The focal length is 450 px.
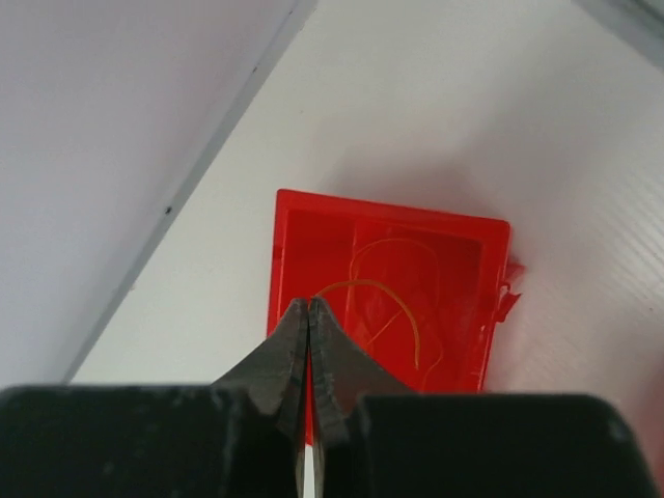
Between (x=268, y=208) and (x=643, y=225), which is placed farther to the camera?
(x=268, y=208)

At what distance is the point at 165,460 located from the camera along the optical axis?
0.095 ft

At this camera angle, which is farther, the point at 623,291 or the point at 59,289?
the point at 59,289

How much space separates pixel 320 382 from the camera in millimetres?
80

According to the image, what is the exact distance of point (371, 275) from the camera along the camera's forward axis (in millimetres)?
303

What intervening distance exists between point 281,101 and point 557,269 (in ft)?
0.70

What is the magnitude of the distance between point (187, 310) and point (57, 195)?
0.15 meters

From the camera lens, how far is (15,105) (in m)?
0.25

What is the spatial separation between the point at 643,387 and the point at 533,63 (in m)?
0.18

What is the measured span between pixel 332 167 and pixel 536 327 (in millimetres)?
162

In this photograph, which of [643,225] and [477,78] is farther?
[477,78]

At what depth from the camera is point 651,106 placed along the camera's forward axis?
0.714ft

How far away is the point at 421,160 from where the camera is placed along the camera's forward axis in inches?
10.94

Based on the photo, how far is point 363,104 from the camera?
0.961ft

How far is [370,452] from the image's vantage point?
0.03 metres

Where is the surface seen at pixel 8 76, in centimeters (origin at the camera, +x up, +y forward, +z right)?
(9.4, 23.6, -17.7)

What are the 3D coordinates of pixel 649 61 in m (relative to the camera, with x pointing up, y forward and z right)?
(0.089, 0.218, 0.151)
